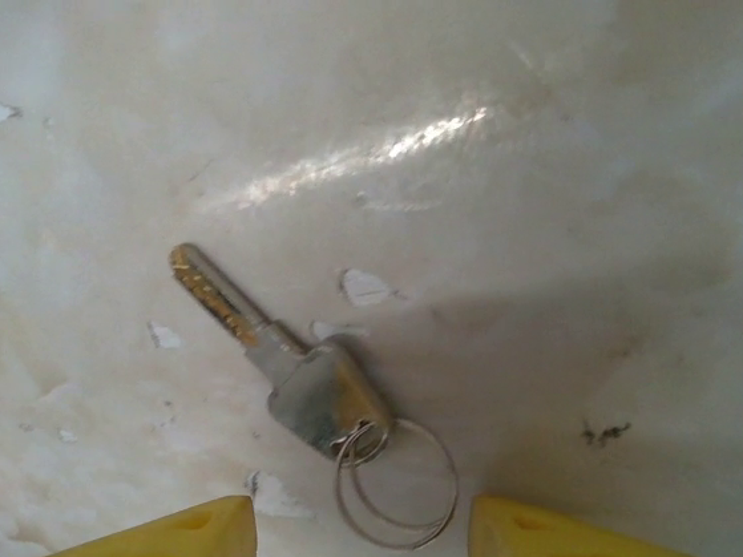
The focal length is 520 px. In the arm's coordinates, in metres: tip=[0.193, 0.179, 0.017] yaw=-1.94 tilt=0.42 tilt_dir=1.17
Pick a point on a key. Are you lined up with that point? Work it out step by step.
Key: at (322, 398)
Going straight down, the gripper lands at: (382, 487)
Offset right in the picture ~ -0.012 m
Offset up in the picture ~ 0.019 m
Picture right, in the arm's axes = (cos(yaw), sin(yaw)) = (cos(-1.94), sin(-1.94)) = (-0.361, -0.933)
Picture up, in the arm's axes = (-sin(yaw), cos(yaw)) = (0.933, -0.361)
Move = offset right * picture right + offset up * picture up = -0.012 * (-0.361, -0.933) + 0.019 * (0.933, -0.361) = (0.022, 0.004) m
New position = tip + move = (0.193, 0.179) + (0.022, 0.004) = (0.215, 0.183) m
Distance to move = sqrt(0.022**2 + 0.004**2) = 0.022 m
Lined up (within 0.02 m)? 0.022 >= 0.02, so no
